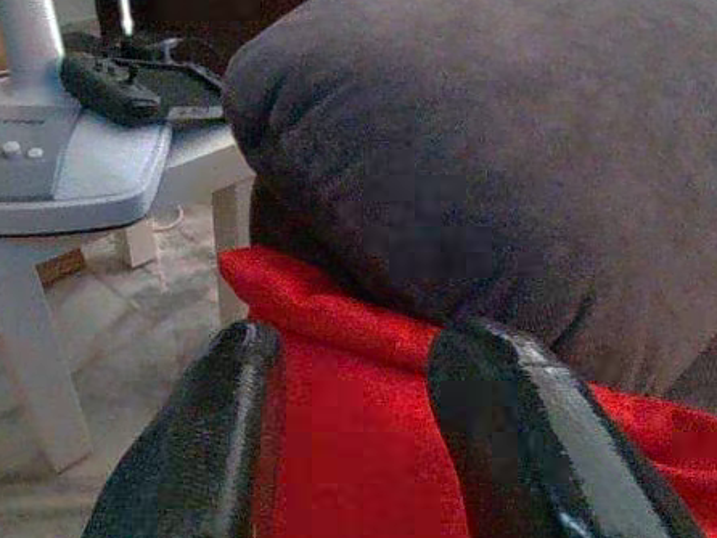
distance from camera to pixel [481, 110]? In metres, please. 0.275 m
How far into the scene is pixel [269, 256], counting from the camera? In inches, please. 12.5 in
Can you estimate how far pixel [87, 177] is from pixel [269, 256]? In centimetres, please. 28.4 cm
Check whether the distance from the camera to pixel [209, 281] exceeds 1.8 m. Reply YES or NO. NO
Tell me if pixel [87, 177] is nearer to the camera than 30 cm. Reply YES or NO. NO
